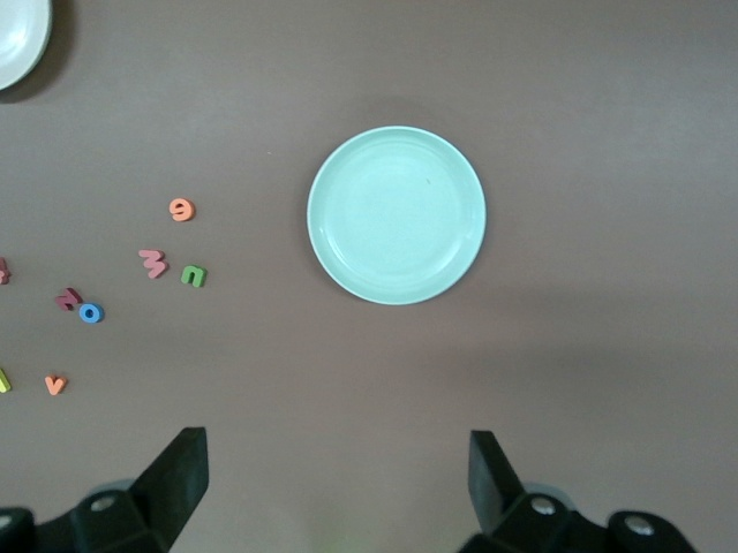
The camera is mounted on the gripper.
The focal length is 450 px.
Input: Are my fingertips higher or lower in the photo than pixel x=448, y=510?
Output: Higher
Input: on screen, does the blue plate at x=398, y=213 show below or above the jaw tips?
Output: Above
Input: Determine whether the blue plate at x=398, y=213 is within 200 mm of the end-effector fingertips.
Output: No
